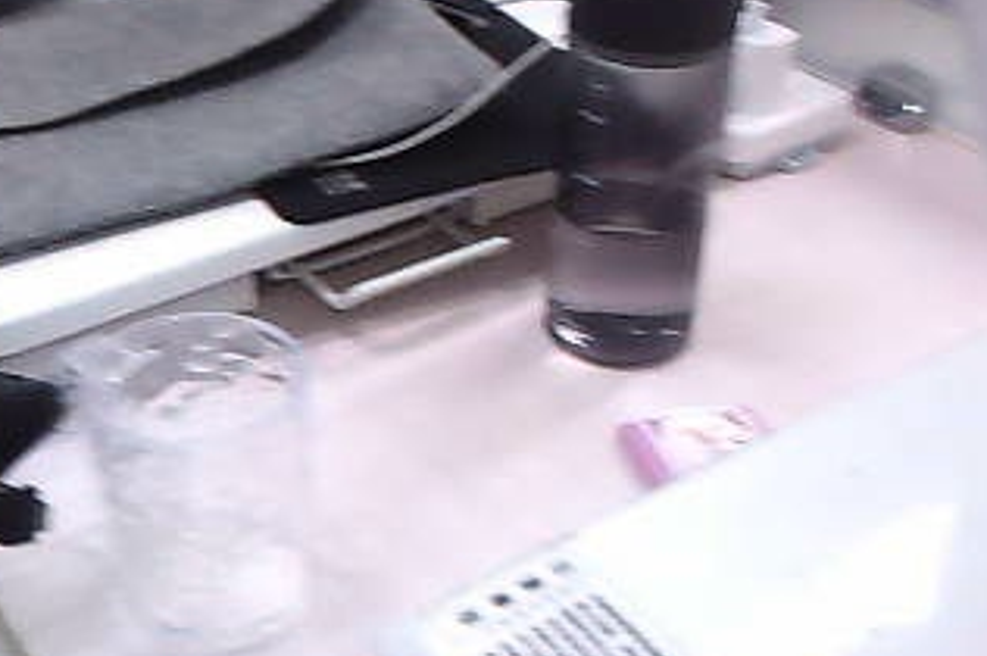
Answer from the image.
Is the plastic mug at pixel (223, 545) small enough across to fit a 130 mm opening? yes
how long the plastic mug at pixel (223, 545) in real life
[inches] 4.7 in
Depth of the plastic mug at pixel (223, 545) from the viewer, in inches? 19.1 in
